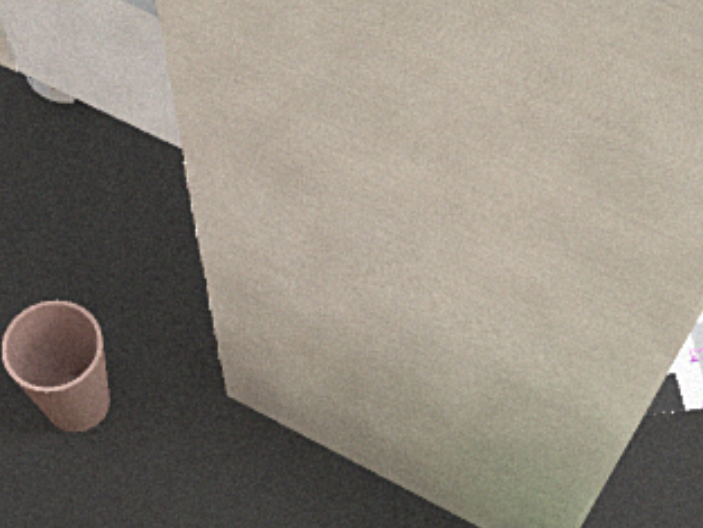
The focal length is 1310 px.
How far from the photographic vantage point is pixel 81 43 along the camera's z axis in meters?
0.68

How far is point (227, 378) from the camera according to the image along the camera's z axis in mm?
944

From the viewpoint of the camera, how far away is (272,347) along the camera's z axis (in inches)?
33.46

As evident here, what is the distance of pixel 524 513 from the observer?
0.86 meters

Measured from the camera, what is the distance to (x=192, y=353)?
0.99 m

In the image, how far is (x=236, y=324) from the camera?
2.788 feet

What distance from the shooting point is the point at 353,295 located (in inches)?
28.61

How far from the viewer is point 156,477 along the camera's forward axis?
3.093 feet
